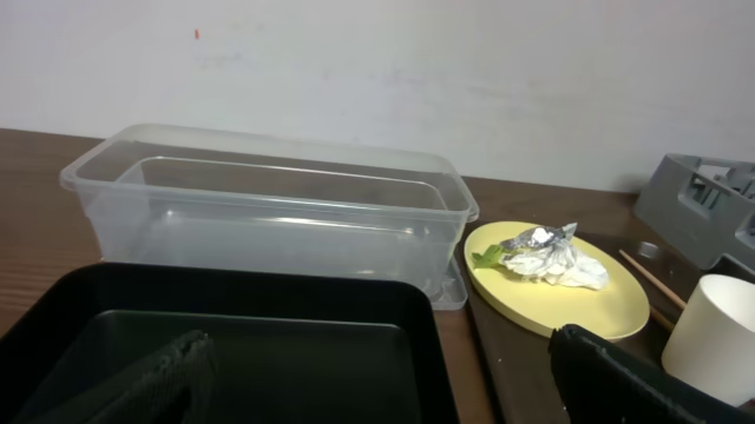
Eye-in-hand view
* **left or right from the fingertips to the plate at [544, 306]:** right
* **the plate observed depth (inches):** 14.7
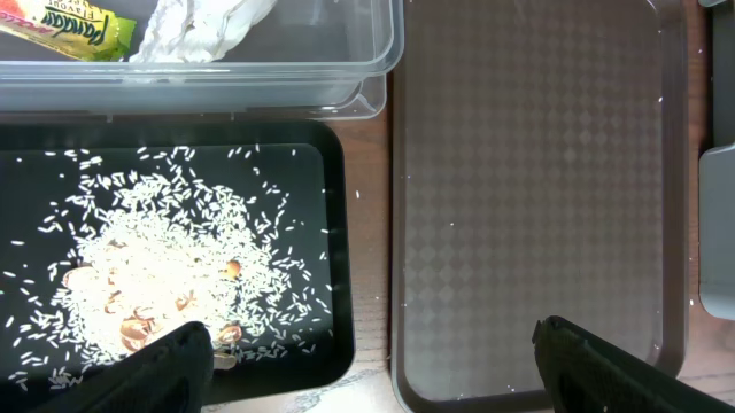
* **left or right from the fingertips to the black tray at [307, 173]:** left
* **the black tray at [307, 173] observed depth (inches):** 11.6
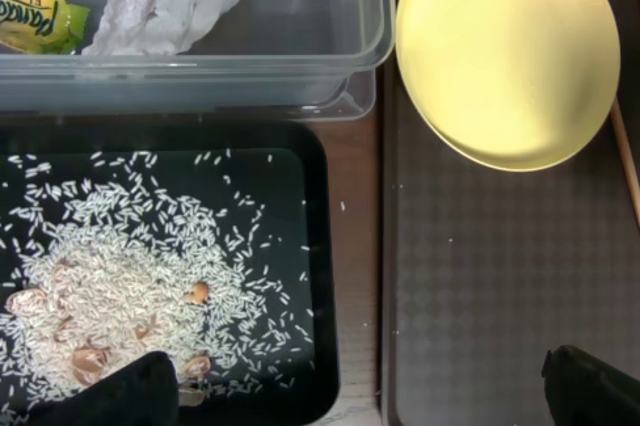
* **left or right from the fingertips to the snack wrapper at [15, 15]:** left
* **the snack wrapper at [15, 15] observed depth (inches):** 9.6
